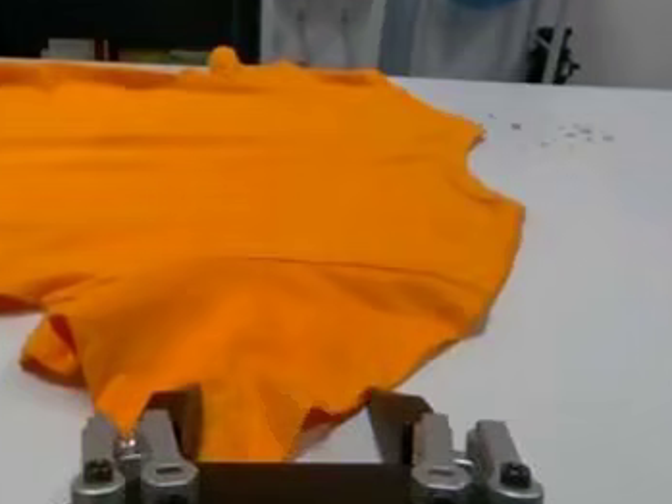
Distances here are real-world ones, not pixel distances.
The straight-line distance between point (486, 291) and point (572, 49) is 73 in.
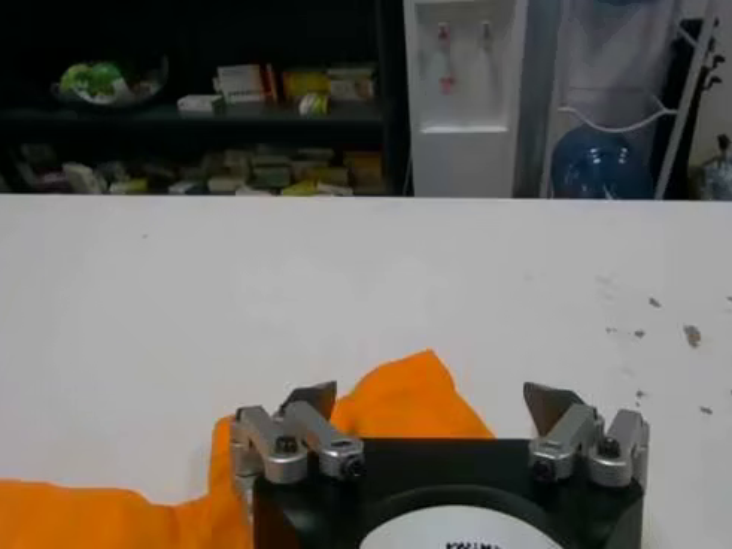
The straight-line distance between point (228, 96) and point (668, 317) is 65 in.
